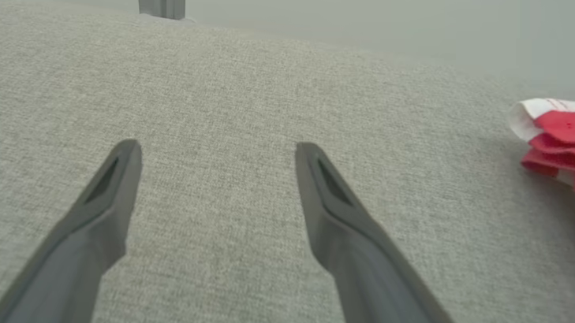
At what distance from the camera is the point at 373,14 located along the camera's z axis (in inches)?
22.76

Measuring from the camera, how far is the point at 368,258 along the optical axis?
3.08 inches

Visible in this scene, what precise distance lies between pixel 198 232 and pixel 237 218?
0.054 ft

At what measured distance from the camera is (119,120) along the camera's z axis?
0.573ft

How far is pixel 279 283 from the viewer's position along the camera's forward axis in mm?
136

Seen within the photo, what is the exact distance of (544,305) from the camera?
0.157m

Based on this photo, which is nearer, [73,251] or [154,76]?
[73,251]

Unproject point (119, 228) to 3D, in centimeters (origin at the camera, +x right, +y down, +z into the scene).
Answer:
(-3.6, 1.5, 8.0)

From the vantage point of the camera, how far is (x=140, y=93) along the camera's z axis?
195 millimetres

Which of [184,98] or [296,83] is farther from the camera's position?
[296,83]

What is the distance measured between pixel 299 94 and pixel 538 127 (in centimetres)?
11.1

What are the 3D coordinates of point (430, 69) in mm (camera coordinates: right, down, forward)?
(99, -65, 294)

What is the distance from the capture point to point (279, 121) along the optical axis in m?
0.202

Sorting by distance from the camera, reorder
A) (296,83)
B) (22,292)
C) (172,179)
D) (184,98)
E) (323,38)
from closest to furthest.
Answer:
(22,292), (172,179), (184,98), (296,83), (323,38)

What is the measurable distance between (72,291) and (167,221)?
0.080 metres

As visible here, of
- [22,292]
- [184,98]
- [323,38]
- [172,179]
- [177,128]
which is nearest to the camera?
[22,292]

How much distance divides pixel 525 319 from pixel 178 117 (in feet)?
0.505

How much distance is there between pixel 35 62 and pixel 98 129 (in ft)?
0.257

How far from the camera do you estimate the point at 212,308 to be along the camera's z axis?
12.4 cm

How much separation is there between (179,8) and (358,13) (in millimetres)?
270

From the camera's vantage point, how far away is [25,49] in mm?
207

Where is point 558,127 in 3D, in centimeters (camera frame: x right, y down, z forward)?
(11.6, -1.6, 19.3)

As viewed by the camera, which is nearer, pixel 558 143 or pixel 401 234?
pixel 401 234
